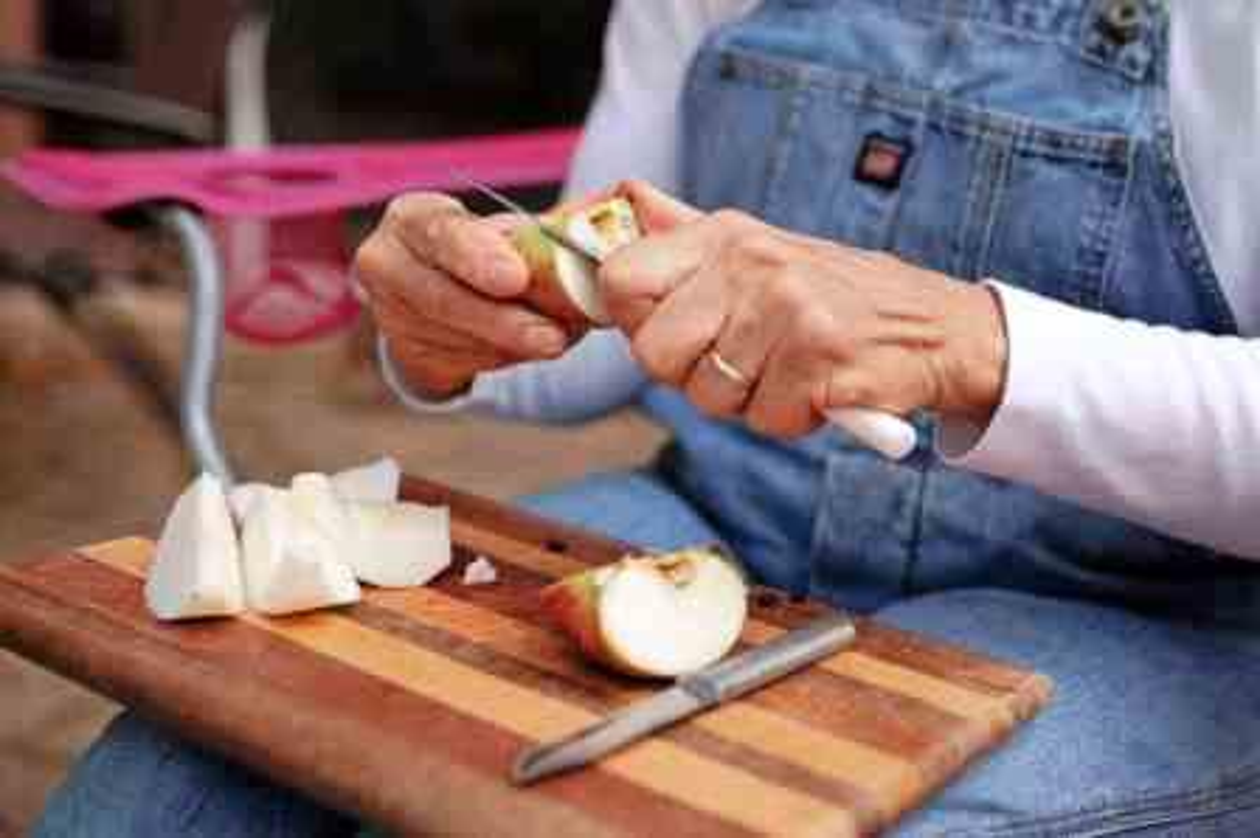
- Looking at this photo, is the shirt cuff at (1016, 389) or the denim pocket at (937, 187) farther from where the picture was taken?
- the denim pocket
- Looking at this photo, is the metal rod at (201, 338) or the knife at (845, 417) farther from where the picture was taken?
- the metal rod
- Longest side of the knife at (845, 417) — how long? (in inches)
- 6.9 inches
